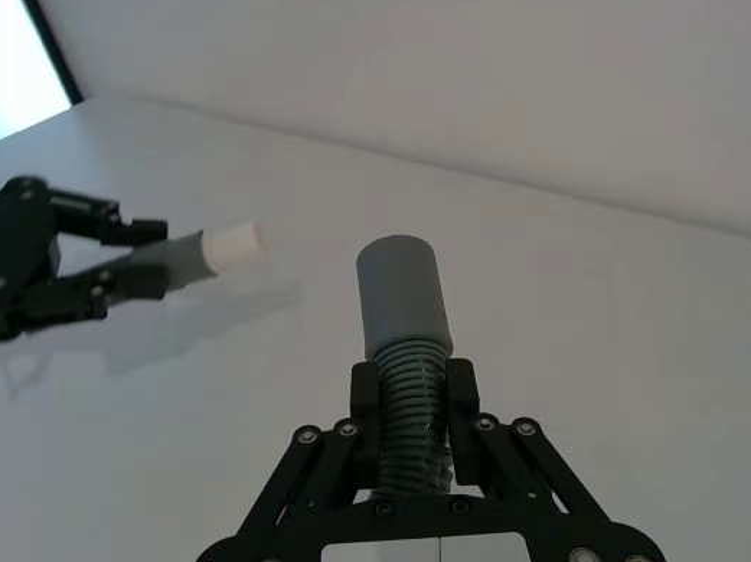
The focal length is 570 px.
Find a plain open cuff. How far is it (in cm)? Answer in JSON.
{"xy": [402, 294], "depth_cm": 17.4}
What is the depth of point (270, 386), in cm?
34.4
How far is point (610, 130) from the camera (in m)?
0.440
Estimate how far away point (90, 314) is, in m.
0.254
